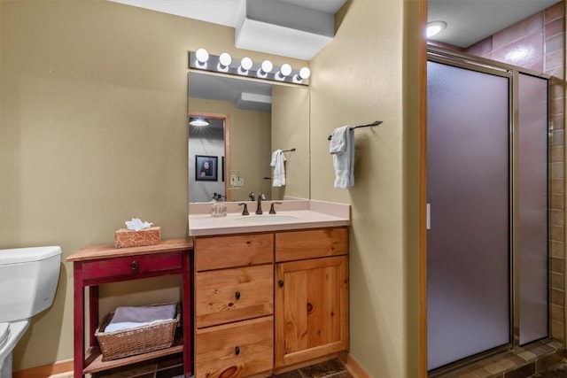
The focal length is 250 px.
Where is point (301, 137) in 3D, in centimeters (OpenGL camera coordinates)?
(15, 43, -214)

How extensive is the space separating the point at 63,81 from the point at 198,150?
88cm

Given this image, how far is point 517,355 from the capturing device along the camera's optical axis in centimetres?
165

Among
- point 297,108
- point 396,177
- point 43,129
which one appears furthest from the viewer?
point 297,108

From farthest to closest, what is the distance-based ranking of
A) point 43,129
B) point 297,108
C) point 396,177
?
point 297,108, point 43,129, point 396,177

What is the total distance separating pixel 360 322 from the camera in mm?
1521

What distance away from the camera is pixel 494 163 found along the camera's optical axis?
5.46ft

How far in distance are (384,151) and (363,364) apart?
1.24 metres

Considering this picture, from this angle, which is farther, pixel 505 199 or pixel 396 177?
pixel 505 199

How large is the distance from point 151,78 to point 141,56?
0.15 meters

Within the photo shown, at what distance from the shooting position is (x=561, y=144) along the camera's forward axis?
178cm

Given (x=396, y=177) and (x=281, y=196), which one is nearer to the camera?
(x=396, y=177)

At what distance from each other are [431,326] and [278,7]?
219cm

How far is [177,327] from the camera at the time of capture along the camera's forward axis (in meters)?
1.70

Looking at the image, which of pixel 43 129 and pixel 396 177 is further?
pixel 43 129

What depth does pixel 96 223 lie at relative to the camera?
5.39ft

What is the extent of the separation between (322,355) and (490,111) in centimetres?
188

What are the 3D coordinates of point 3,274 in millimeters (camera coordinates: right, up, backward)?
(-1430, -440, -1300)

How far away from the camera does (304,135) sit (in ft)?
7.02

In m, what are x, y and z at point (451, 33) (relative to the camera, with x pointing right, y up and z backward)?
(1.39, 1.29, -2.10)

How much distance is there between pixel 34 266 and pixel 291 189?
1651mm

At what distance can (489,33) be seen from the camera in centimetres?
209

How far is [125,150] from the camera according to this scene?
1696mm
